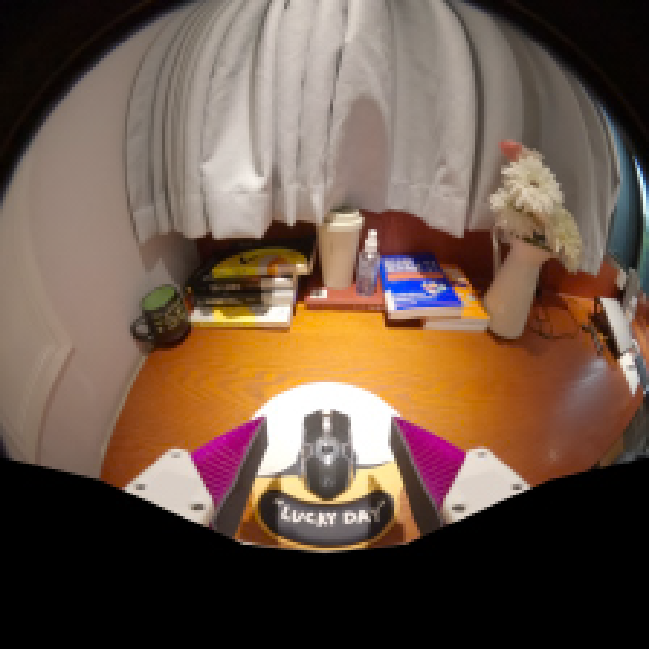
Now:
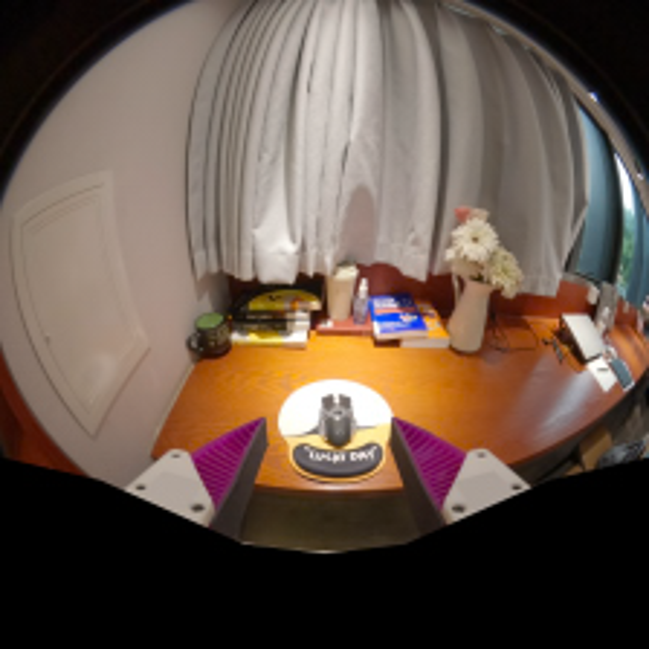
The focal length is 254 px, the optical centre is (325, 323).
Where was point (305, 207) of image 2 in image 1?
[278, 123]
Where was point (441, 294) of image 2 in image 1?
[475, 259]
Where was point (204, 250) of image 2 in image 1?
[150, 205]
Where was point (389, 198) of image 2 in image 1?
[406, 124]
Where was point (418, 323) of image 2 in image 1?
[448, 295]
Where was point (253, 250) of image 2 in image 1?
[202, 193]
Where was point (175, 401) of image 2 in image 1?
[121, 408]
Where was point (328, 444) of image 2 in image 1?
[313, 494]
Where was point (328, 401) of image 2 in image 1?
[315, 424]
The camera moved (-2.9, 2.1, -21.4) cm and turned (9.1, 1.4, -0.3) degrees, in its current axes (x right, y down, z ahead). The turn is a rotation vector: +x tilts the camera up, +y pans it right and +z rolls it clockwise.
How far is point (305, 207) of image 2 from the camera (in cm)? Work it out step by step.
Same point in image 1: (278, 123)
Lens distortion: too large to triangulate
Estimated depth ≈ 52.2 cm
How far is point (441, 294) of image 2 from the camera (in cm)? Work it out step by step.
Same point in image 1: (475, 259)
Lens distortion: too large to triangulate
Estimated depth ≈ 83.2 cm
